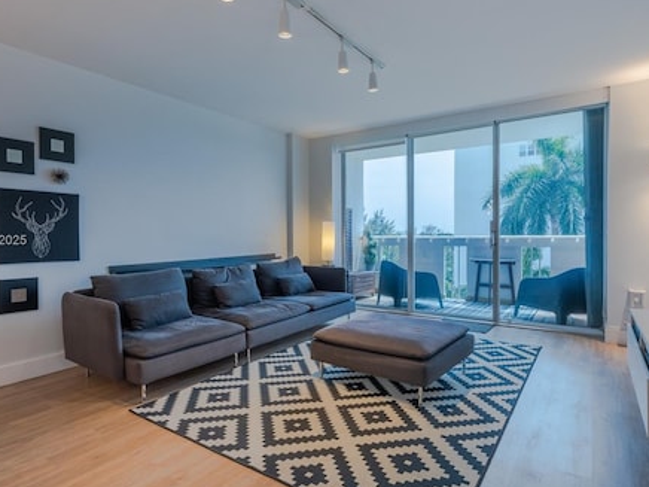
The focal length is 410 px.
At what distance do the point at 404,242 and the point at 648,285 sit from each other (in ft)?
8.86

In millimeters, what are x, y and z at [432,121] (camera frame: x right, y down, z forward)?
(1392, -1585, 5400)

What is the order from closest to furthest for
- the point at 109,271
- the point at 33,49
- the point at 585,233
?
the point at 33,49 → the point at 109,271 → the point at 585,233

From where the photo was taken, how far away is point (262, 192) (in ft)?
18.6

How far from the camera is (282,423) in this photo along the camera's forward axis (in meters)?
2.51

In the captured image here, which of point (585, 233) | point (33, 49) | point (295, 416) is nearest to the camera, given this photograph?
point (295, 416)

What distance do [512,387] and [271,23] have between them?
10.2ft

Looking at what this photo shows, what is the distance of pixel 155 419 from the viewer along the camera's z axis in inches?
101

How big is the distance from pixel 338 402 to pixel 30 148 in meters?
3.12

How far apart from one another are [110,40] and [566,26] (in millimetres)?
3317

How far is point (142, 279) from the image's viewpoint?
3.47 m

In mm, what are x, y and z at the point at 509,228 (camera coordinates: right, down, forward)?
(2196, -177, 4982)

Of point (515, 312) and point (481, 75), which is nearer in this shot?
point (481, 75)

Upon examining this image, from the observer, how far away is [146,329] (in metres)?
3.17

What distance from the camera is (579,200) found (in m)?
4.61

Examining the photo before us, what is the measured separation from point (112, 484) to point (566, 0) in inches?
146

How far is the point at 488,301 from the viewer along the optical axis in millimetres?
5201

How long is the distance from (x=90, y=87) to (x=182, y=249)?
1.81 meters

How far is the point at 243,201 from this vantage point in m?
5.35

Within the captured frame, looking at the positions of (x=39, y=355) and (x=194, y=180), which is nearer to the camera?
(x=39, y=355)

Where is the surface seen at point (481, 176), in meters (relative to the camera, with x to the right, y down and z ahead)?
(1.94, -0.83, 5.18)

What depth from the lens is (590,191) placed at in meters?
4.53
